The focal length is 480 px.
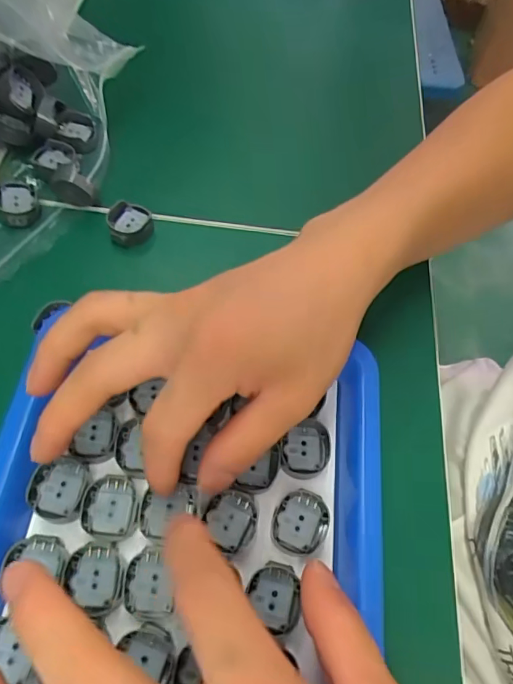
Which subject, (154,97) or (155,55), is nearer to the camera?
(155,55)

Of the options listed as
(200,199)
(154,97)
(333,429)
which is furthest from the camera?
(200,199)

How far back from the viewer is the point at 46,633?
0.143 m

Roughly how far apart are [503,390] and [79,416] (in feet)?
0.915

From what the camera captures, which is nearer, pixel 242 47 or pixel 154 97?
pixel 242 47

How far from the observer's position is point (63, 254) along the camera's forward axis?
0.304 meters

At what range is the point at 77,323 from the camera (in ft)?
0.670

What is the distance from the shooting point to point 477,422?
33.7 centimetres

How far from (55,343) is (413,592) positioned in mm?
198

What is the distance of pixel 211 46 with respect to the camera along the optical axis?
0.610 meters

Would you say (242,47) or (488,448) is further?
(242,47)

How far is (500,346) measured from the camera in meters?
1.265

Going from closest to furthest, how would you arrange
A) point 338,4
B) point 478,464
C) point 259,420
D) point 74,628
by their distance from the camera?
point 74,628
point 259,420
point 478,464
point 338,4

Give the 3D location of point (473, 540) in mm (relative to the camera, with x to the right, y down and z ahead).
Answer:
(133, 122, 292)

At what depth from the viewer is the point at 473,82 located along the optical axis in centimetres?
153.4

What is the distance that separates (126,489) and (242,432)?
69mm

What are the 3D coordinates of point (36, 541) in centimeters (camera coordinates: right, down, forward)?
(-9.7, 8.8, 21.1)

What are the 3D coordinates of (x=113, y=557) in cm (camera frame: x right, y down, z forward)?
(-6.3, 9.5, 21.1)

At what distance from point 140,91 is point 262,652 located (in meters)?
0.707

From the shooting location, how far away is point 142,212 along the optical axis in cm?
31.3

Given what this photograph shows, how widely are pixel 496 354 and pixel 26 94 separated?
125.3 centimetres

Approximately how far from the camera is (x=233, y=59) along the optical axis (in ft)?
2.094

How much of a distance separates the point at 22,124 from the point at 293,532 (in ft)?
1.039
